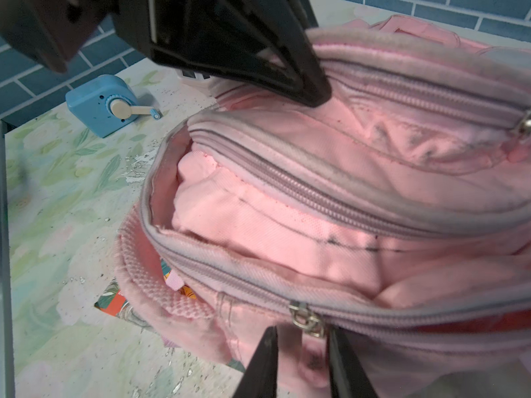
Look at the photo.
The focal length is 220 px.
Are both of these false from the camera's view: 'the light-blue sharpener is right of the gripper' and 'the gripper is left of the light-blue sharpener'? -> Yes.
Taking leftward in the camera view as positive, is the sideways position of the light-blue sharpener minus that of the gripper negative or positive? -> Positive.
